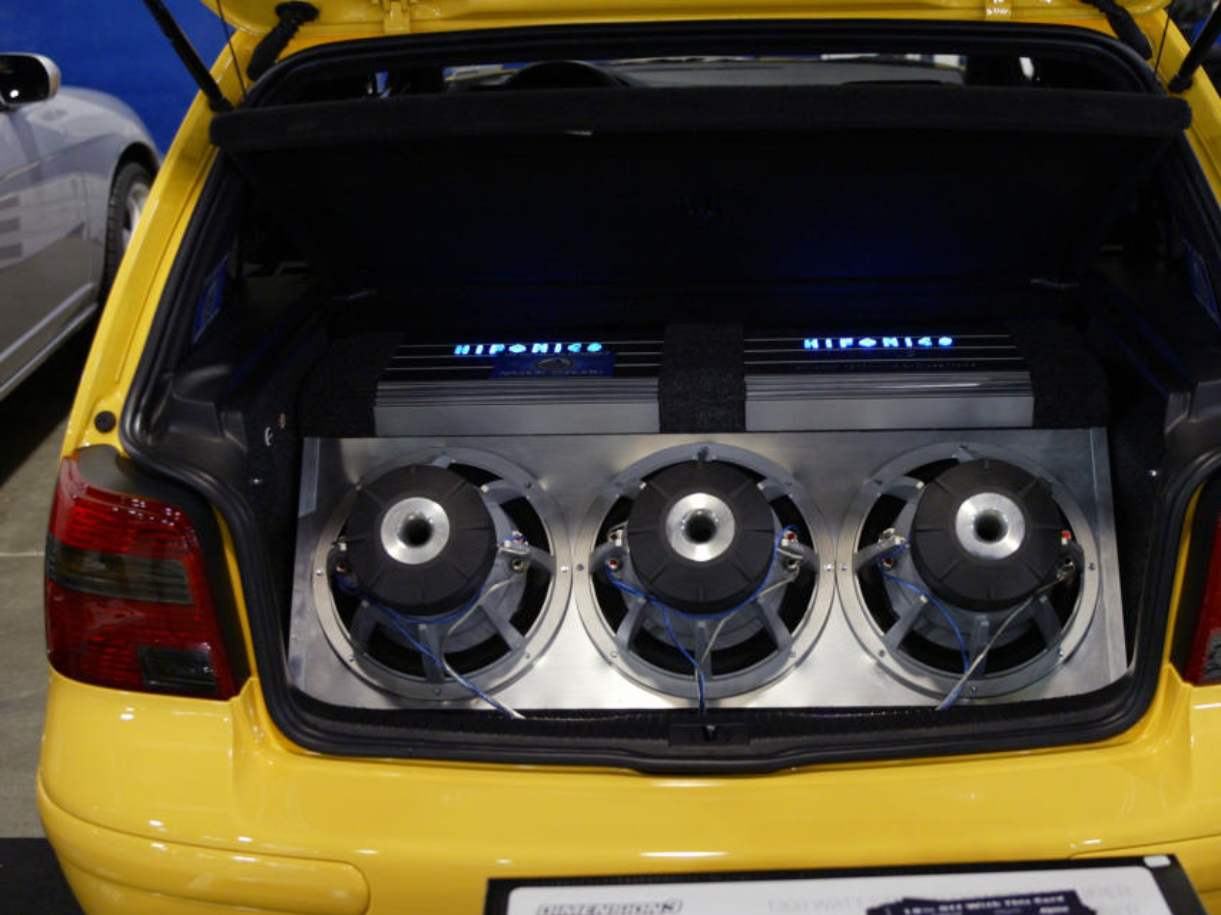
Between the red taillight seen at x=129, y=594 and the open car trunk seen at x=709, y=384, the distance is eighty-six centimetres.
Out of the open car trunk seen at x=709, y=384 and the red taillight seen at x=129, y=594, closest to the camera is the red taillight.
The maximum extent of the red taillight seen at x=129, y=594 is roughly thirty-three centimetres.
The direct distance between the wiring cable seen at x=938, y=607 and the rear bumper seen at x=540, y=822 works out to sixty-nine centimetres.
